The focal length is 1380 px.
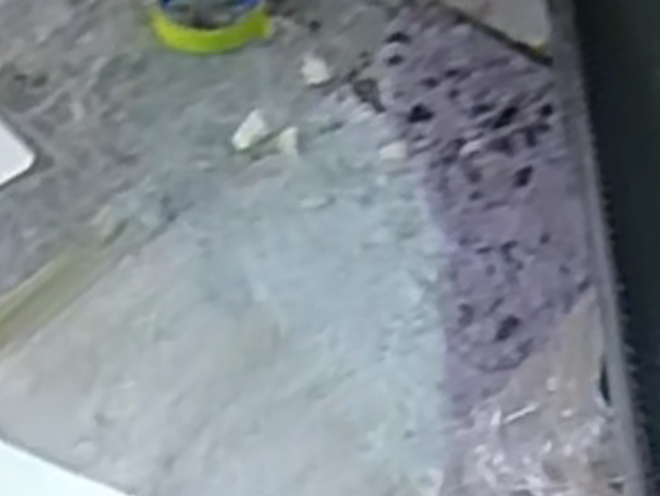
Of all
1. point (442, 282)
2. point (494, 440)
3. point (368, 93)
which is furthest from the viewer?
point (368, 93)

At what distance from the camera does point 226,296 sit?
848mm

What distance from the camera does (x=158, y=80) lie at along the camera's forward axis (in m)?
0.991

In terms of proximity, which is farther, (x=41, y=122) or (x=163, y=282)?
(x=41, y=122)

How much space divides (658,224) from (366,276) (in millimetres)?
407

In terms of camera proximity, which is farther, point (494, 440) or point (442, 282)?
point (442, 282)

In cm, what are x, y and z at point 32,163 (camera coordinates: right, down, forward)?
(-20.4, -5.8, 93.6)

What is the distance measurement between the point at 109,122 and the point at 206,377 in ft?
0.793

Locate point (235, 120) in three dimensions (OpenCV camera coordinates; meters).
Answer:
(-0.066, -0.088, 0.953)

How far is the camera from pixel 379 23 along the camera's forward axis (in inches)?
40.57

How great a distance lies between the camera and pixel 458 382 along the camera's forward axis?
81.2 cm

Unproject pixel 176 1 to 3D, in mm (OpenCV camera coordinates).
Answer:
(-117, -188, 1043)

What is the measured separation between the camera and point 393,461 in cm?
78.5

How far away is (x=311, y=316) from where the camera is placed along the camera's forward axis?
2.771ft

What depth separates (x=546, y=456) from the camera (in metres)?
0.586

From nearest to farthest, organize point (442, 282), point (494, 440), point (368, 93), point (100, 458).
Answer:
point (494, 440), point (100, 458), point (442, 282), point (368, 93)

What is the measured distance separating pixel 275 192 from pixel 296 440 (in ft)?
0.646

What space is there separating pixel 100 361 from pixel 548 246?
0.288m

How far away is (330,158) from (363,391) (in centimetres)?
18.5

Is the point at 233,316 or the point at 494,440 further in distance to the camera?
the point at 233,316

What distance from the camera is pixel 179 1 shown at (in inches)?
41.04

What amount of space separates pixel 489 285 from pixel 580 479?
299 millimetres

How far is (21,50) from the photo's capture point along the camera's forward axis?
1.012m
